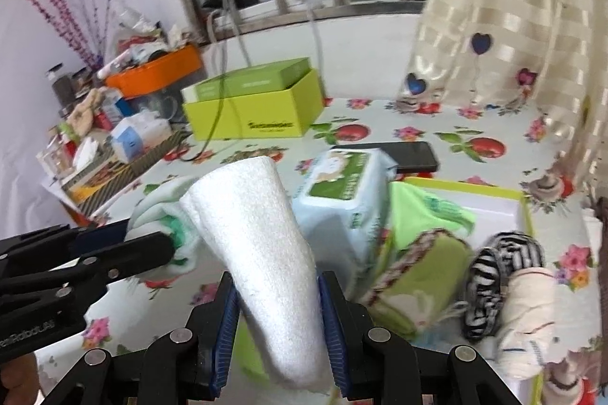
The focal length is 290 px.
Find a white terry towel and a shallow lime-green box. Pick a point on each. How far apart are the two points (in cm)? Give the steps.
White terry towel: pixel (239, 208), depth ≈ 11.6 cm
Shallow lime-green box: pixel (286, 113), depth ≈ 50.9 cm
Gap in the image plane ≈ 17.1 cm
Depth gap = 50.9 - 11.6 = 39.3 cm
Distance = √(gap in the image plane² + depth gap²) = √(17.1² + 39.3²) = 42.9 cm
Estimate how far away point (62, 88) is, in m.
0.856
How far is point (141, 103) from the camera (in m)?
0.748
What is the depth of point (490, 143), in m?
0.380
